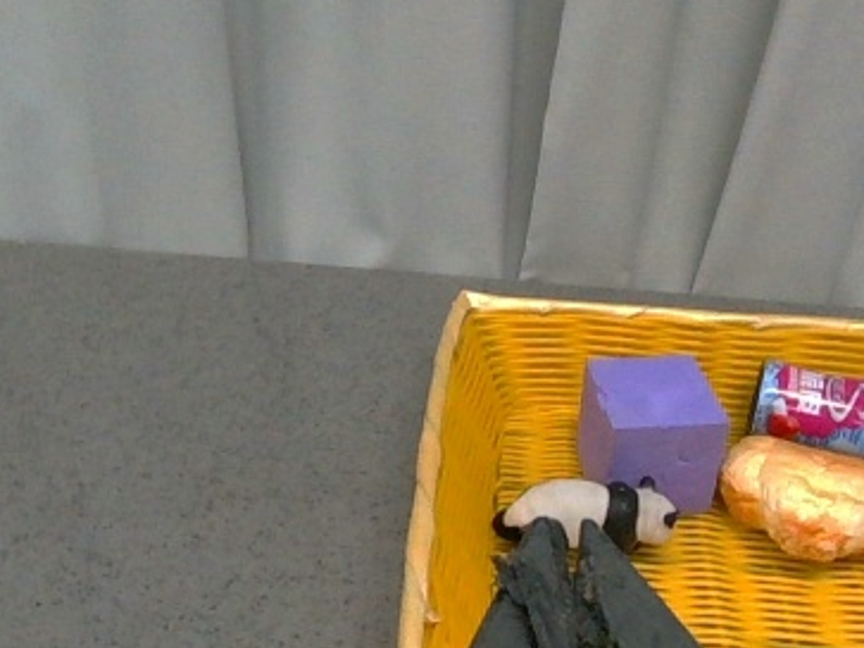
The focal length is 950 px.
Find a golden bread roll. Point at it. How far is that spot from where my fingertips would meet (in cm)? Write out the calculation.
Where the fingertips would meet: at (558, 552), depth ≈ 10.2 cm
Golden bread roll: at (827, 506), depth ≈ 43.4 cm
Ahead = object depth − fingertip depth = 43.4 − 10.2 = 33.2 cm
Right of the fingertips ≈ 15.7 cm
Down from the fingertips ≈ 4.0 cm
Straight-line distance = √(ahead² + right² + down²) = √(33.2² + 15.7² + 4.0²) = 36.9 cm
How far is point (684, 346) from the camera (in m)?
0.553
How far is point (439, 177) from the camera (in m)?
0.649
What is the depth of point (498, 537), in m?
0.470
